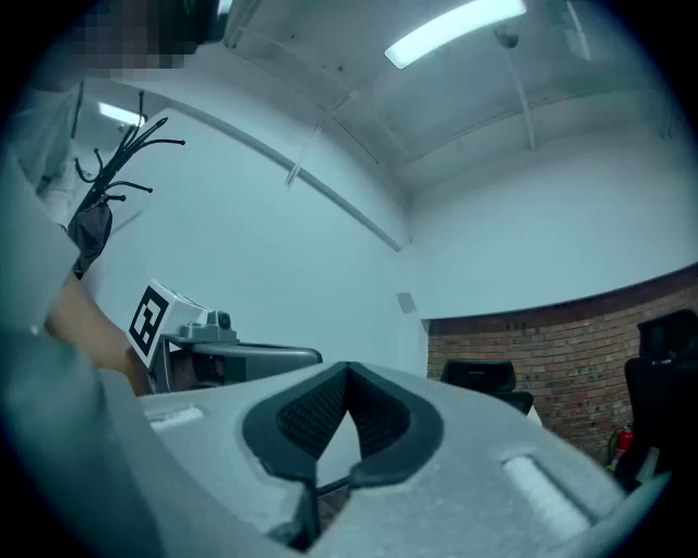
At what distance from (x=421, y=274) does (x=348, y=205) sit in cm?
109.6

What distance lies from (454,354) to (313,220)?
1721 mm

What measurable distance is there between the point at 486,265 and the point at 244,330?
1.930 meters

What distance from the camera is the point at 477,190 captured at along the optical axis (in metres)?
1.532

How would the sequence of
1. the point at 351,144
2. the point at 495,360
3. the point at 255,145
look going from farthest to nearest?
the point at 351,144, the point at 495,360, the point at 255,145

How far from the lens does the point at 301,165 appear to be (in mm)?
1051

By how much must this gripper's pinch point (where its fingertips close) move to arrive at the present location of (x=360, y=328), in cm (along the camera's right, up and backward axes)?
(8.5, -33.4, -112.4)

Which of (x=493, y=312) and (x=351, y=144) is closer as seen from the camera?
(x=493, y=312)

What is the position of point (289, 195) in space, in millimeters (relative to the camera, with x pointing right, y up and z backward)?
(-409, 557, -1009)

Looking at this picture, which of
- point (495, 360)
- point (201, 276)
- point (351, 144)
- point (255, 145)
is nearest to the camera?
point (201, 276)

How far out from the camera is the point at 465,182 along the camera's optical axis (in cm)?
167.7

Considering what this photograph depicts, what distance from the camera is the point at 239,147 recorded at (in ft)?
2.580

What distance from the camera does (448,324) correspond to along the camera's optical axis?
1506 mm

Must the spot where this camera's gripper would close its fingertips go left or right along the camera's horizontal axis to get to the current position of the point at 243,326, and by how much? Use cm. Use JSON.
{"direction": "left", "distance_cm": 51.1}

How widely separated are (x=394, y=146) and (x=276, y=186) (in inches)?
65.74

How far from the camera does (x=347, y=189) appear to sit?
1.360 meters

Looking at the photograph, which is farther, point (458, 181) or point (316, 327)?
point (458, 181)

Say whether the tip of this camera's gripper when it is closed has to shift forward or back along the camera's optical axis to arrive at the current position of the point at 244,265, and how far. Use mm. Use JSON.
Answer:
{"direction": "forward", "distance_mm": 658}

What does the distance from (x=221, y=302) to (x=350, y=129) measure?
2.168 m

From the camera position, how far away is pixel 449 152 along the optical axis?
5.140 feet

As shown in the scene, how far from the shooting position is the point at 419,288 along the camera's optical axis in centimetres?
174.6

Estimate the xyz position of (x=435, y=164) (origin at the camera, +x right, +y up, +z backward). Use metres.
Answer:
(1.118, 1.497, -1.767)

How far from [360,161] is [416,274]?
140.4cm

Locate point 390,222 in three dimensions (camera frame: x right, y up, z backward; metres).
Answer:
(0.456, 0.620, -1.768)

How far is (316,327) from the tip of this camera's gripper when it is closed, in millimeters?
934

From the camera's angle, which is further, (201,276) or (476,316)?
(476,316)

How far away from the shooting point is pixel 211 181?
2.200ft
